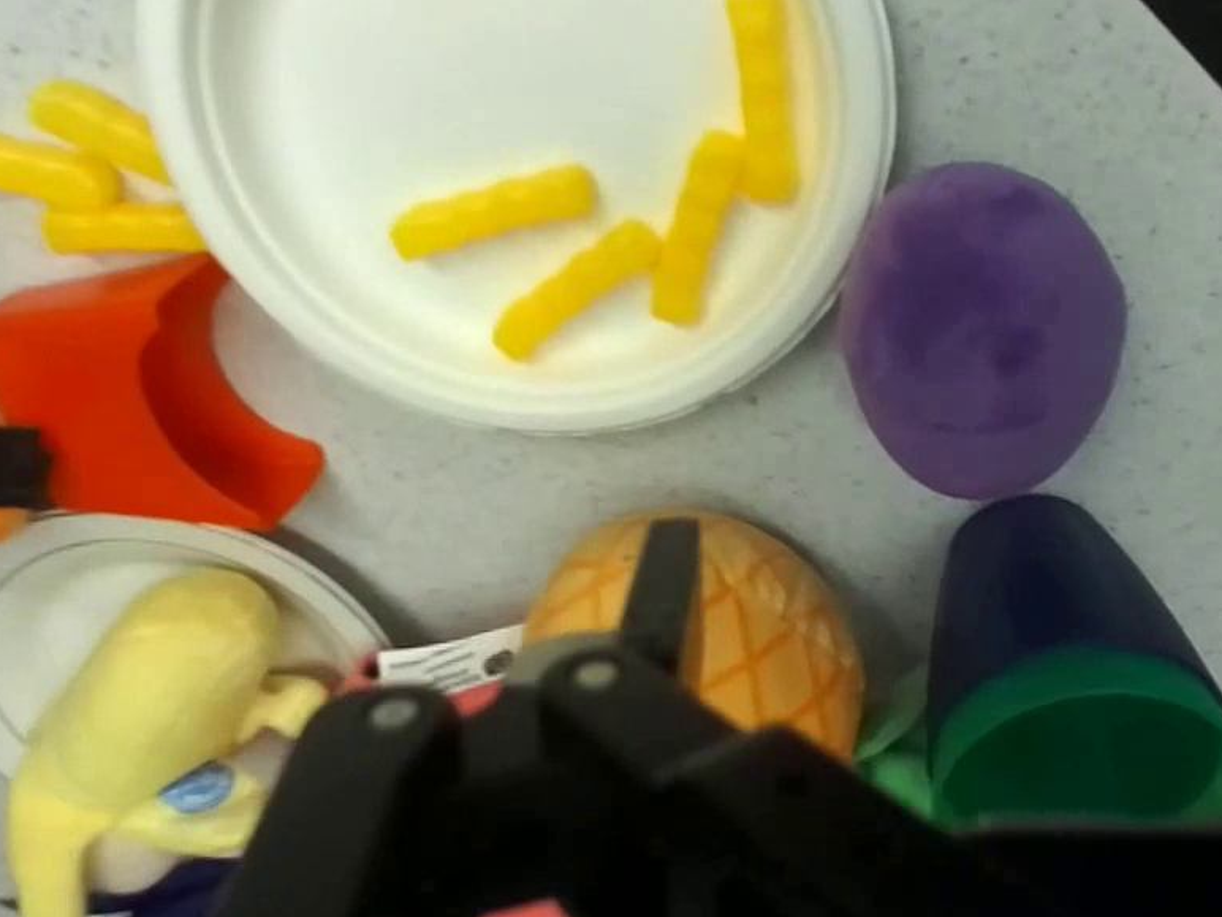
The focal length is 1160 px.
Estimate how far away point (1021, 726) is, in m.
0.325
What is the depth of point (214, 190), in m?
0.287
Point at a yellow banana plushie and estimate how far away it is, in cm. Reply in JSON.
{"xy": [144, 684], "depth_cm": 32.3}
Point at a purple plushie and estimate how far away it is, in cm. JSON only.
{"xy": [982, 325], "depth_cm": 26.0}
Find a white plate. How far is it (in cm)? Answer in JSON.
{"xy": [523, 51], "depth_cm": 28.1}
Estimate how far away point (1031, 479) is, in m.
0.291
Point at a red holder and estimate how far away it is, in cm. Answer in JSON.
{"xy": [81, 384], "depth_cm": 30.3}
